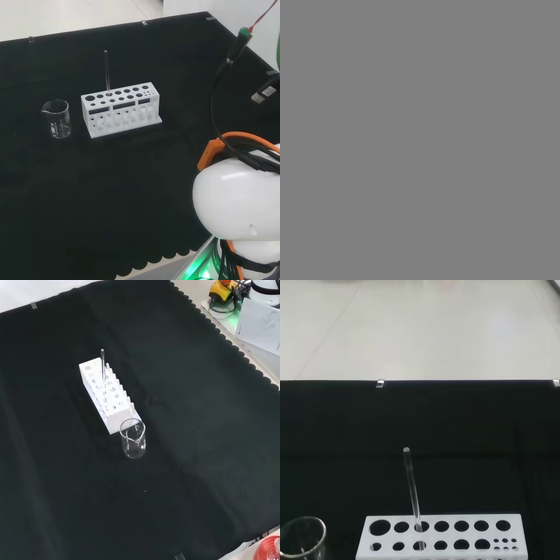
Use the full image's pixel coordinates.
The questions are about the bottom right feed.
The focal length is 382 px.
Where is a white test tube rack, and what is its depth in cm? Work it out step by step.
Location: (441, 535)
Opposite edges: (361, 536), (524, 536)
Span in the image = 524 - 361 = 163 px
Physical span ~ 22.6 cm
Depth = focal length * physical span / span in the image = 382 * 22.6 / 163 = 53.0 cm
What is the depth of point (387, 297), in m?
3.804
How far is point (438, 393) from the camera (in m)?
1.030
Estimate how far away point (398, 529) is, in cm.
55.0
